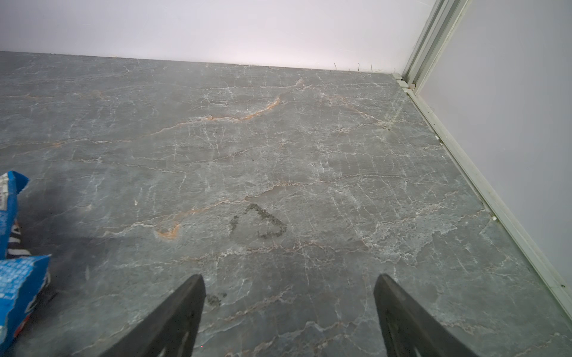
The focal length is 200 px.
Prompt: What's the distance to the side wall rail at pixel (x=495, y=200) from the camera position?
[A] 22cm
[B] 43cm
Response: A

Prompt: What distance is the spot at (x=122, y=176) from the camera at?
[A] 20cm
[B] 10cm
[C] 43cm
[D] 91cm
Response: A

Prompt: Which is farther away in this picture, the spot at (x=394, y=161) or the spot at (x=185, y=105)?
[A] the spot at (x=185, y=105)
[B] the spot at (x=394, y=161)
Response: A

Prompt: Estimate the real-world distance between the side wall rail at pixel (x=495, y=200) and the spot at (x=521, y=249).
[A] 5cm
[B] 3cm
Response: A

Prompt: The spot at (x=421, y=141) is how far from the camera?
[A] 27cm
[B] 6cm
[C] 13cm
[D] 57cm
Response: A

